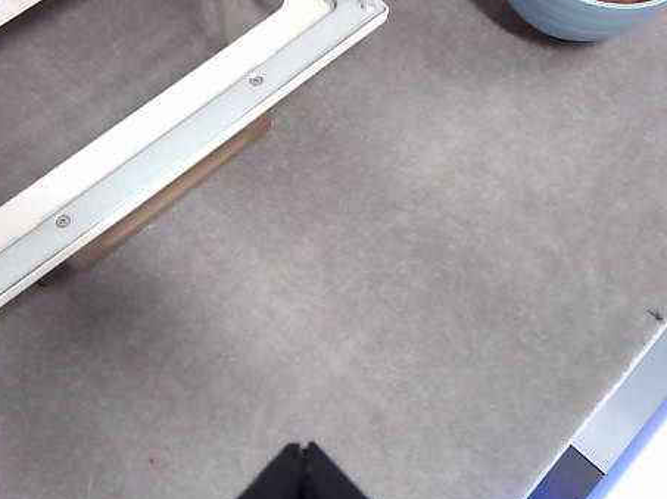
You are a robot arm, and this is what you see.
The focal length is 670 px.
For the next grasp on the blue bowl near (560, 12), shift left or shift right? I'm going with right.
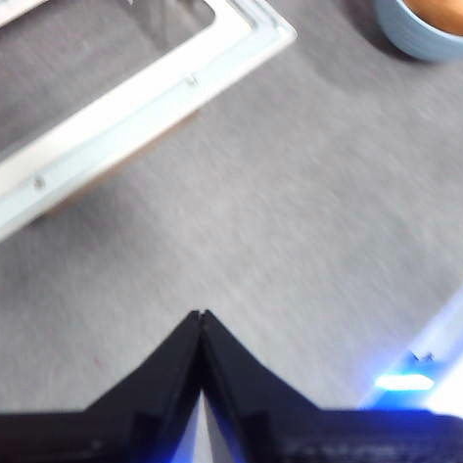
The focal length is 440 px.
For the next grasp on the potato near (457, 17), shift left or shift right? I'm going with right.
